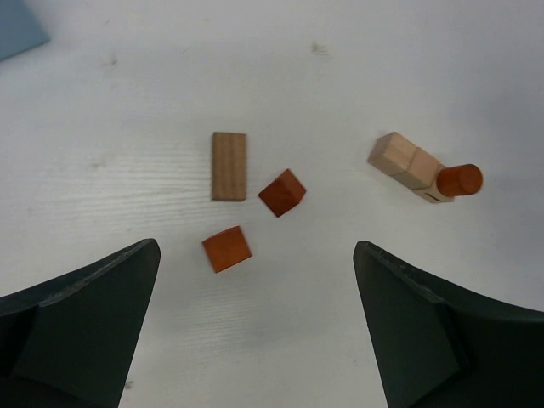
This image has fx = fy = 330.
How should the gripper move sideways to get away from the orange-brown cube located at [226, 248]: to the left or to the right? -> right
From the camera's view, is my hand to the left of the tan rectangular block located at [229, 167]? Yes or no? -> no
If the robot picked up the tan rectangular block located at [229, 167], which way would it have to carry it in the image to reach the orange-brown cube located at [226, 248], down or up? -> down
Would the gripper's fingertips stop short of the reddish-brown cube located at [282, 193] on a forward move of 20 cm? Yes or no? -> no
